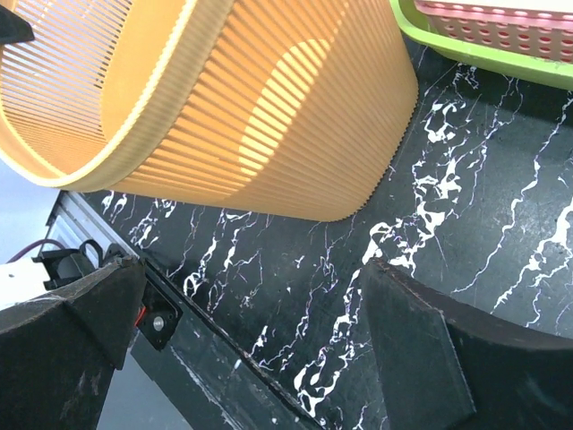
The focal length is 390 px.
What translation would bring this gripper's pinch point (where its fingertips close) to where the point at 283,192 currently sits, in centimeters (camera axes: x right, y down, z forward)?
(1.2, -3.7, 15.0)

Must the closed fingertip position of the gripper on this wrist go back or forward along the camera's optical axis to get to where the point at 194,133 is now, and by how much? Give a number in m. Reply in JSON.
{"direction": "forward", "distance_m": 0.050}

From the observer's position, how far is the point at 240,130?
0.223 m

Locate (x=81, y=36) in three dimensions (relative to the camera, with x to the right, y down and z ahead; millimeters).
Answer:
(-177, -155, 328)

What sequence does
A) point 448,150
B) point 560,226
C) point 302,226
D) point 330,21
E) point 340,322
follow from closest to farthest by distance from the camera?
point 330,21 < point 560,226 < point 448,150 < point 340,322 < point 302,226

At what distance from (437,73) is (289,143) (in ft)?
0.735

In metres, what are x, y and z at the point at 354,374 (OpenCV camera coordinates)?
(0.069, 0.162, 0.392)

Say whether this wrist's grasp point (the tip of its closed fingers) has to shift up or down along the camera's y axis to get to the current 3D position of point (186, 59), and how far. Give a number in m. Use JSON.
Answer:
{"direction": "up", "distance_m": 0.088}

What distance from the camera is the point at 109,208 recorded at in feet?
2.148

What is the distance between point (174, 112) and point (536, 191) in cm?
30.9

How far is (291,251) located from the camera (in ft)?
1.489

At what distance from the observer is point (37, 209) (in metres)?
0.713

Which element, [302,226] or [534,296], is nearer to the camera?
[534,296]

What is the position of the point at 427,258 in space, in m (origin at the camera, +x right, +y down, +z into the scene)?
(0.134, 0.041, 0.374)

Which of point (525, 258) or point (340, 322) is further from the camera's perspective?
point (340, 322)

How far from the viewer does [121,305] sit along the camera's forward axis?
4.90 inches

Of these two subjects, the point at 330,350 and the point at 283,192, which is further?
the point at 330,350

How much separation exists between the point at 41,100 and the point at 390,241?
1.108ft

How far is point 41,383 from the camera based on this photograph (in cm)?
8.0

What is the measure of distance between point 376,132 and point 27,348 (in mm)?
316

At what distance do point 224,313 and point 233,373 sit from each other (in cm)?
7.2

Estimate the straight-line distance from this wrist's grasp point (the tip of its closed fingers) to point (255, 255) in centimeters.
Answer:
33.3

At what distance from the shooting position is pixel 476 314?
0.294 ft

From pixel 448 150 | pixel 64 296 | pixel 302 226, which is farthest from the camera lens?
pixel 302 226

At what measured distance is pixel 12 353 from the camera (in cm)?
7.0

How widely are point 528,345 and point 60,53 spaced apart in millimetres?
374

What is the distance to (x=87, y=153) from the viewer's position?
0.954 feet
